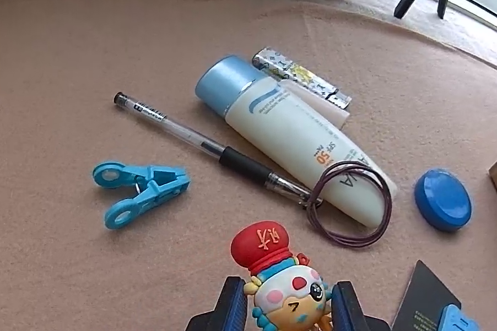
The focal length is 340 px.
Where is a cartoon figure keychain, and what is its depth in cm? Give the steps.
Pixel: (288, 294)
Opposite edges: (253, 303), (311, 267)
Apparent size = √((311 − 253)² + (303 − 267)²) = 68 px
Real size ≈ 2.4 cm
Distance from the camera = focal length × real size ÷ apparent size = 340 × 2.4 ÷ 68 = 12.0 cm
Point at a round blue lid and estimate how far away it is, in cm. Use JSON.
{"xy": [441, 197], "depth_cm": 23.0}
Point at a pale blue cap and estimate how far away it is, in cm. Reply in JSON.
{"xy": [221, 85], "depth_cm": 19.8}
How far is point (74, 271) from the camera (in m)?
0.142
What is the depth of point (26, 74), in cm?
18.3
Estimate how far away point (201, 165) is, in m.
0.195
